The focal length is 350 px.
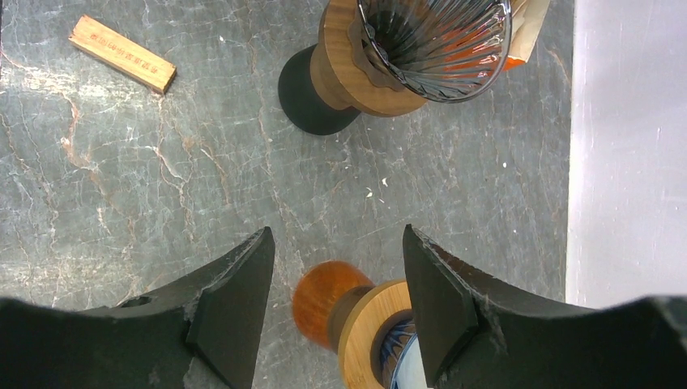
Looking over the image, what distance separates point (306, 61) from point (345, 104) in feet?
0.204

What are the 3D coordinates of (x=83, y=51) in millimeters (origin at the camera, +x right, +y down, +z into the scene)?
(-216, -120, 289)

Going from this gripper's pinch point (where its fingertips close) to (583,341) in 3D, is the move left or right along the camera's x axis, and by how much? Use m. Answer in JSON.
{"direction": "right", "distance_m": 0.032}

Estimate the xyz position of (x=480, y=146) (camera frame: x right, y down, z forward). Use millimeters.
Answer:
(191, -68, 480)

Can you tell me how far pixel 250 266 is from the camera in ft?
0.357

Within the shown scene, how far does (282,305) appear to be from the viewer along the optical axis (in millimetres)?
363

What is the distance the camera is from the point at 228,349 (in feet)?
0.288

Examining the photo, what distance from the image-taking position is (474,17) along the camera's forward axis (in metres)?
0.230

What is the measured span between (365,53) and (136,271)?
265 millimetres

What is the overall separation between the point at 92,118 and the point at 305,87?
181 millimetres

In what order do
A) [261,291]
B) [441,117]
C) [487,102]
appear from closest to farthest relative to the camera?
[261,291], [441,117], [487,102]

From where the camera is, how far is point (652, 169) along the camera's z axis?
0.492 meters

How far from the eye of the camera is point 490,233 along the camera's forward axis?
1.603 feet

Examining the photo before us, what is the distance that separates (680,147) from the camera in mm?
466

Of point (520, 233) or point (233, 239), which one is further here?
point (520, 233)

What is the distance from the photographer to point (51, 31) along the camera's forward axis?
11.06 inches

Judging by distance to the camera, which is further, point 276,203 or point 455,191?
point 455,191

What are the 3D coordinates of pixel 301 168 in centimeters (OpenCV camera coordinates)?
(-4.2, -2.9, 37.1)

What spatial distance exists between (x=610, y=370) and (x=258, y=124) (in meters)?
0.345

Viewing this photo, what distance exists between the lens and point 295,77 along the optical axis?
32.7 centimetres

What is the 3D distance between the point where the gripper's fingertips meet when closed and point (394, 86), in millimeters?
140

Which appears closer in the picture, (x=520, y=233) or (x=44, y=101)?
(x=44, y=101)

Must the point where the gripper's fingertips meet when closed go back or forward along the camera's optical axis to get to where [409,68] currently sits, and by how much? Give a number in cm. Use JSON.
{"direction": "forward", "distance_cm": 10.3}

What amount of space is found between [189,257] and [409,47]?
263 mm

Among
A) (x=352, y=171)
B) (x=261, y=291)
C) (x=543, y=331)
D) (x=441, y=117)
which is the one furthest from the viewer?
(x=441, y=117)

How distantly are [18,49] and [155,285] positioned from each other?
217mm

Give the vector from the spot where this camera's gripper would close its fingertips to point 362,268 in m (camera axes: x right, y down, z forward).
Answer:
(0.025, 0.067, 0.253)
